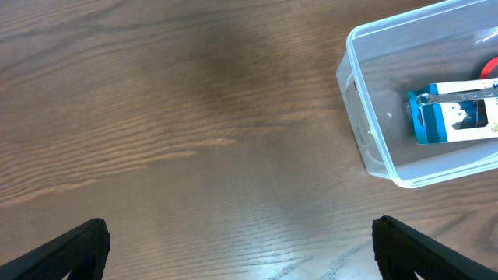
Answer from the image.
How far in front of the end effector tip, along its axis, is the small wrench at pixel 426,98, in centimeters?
Approx. 24.6 cm.
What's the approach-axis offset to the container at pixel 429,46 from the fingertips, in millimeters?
Around 326 mm forward.
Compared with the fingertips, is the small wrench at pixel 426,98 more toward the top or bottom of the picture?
The small wrench at pixel 426,98 is closer to the top edge than the fingertips.
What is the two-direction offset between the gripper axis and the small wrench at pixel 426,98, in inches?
You'd move 9.0 in right and 0.9 in down.
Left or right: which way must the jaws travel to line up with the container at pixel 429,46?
Right.
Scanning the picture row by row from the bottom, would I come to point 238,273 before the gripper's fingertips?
Yes.
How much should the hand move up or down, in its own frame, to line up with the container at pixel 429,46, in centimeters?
It's 3.4 cm up.
